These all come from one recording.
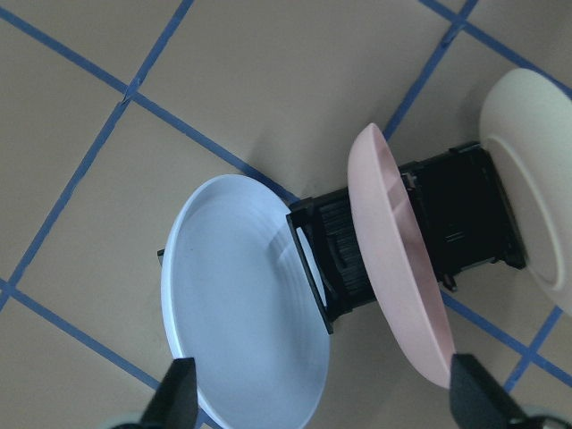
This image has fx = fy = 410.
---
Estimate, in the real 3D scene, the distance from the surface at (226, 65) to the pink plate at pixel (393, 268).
Approximately 11.0 inches.
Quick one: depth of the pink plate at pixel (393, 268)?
Approximately 9.5 inches.
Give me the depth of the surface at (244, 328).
Approximately 12.8 inches.
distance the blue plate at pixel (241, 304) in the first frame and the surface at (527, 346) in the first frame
Approximately 11.9 inches.
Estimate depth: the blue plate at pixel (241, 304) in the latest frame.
Approximately 13.0 inches.
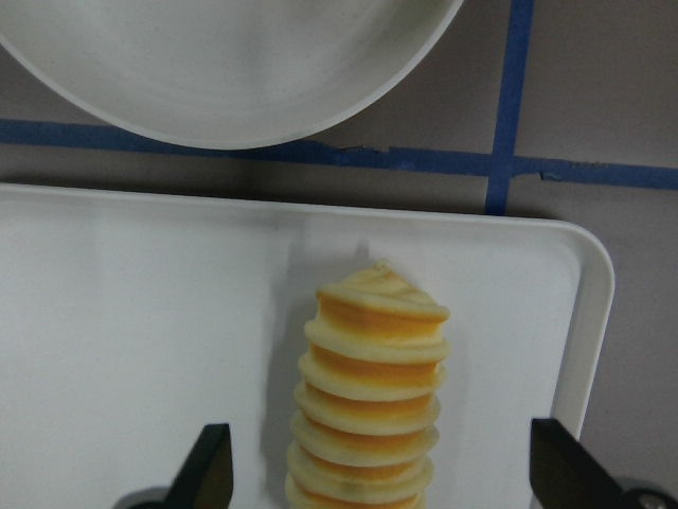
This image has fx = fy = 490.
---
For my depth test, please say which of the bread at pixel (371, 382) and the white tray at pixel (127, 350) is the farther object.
The white tray.
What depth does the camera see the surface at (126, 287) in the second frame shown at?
Approximately 8.8 inches.
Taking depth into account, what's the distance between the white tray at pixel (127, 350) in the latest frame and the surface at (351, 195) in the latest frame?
Approximately 5.0 inches.
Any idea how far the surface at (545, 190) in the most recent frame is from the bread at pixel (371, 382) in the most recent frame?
Approximately 4.6 inches.
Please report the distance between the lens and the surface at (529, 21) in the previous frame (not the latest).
Approximately 16.0 inches.
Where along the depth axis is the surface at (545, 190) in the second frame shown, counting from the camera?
Approximately 8.8 inches.
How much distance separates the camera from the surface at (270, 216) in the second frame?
Approximately 8.6 inches.
